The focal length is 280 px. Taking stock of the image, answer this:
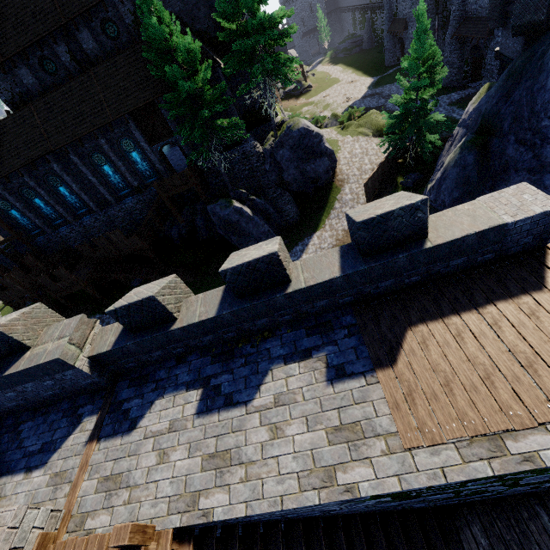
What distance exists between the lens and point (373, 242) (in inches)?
223

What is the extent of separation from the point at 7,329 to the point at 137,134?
20.7 m

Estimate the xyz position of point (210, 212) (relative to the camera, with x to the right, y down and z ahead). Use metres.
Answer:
(-5.55, -5.40, 23.84)

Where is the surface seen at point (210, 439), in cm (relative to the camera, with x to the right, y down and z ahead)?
(-132, 334, 558)

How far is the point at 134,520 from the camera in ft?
16.6

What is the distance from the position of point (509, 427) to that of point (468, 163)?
17.2m

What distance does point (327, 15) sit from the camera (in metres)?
77.7

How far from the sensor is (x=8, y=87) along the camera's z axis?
2241cm

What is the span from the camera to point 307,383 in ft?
18.5

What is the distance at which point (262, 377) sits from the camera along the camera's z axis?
607 centimetres

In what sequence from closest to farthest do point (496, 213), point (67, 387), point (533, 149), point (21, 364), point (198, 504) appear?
1. point (198, 504)
2. point (496, 213)
3. point (21, 364)
4. point (67, 387)
5. point (533, 149)

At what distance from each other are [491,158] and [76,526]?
882 inches

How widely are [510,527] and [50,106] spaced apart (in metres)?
33.3

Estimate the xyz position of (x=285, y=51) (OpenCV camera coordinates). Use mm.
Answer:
(2152, -44850, 55094)

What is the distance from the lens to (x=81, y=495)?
577cm

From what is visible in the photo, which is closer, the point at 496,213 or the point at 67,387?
the point at 496,213

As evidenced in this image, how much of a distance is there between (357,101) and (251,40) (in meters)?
31.8

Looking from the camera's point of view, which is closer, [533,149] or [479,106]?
[533,149]

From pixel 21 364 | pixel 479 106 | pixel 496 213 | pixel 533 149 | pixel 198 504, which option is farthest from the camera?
pixel 479 106

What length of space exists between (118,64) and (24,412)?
78.2 feet

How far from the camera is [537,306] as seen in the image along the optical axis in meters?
5.00

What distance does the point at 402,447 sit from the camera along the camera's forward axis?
4371 mm

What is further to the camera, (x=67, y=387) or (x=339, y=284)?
(x=67, y=387)
